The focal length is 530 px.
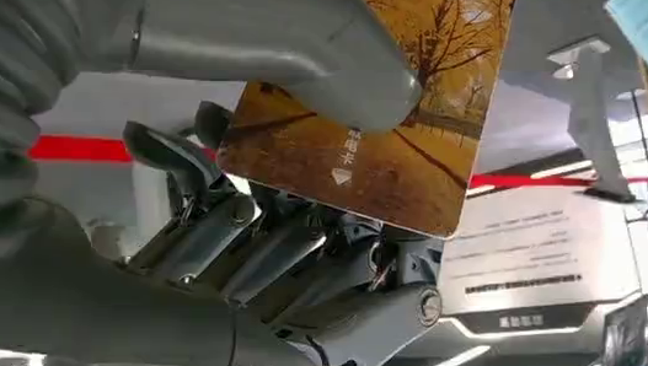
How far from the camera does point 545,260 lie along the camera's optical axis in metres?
6.08

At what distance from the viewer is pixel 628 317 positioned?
4.12 meters

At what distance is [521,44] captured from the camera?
9.228 ft

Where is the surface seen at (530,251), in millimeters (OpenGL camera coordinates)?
(2517, -832, -6210)

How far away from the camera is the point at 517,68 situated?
3.13 meters

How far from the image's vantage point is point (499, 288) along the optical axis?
642.6 centimetres

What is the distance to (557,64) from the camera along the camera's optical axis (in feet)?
10.31

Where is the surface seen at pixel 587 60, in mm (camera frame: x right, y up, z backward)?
(1536, 720, -2943)

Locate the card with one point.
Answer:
[453,77]

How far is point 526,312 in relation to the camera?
6166 millimetres

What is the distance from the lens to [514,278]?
6321 mm
